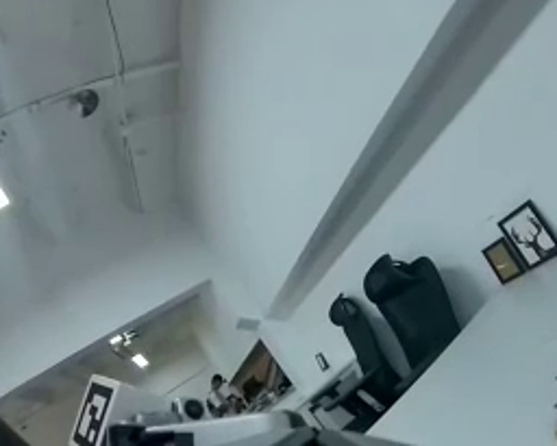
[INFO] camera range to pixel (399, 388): 0.84 m
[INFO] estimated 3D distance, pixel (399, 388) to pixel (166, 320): 5.23 m
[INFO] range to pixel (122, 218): 3.16 m
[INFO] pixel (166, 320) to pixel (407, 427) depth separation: 4.85 m
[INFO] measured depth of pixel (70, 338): 2.40 m
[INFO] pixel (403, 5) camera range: 0.82 m
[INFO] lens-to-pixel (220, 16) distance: 1.58 m
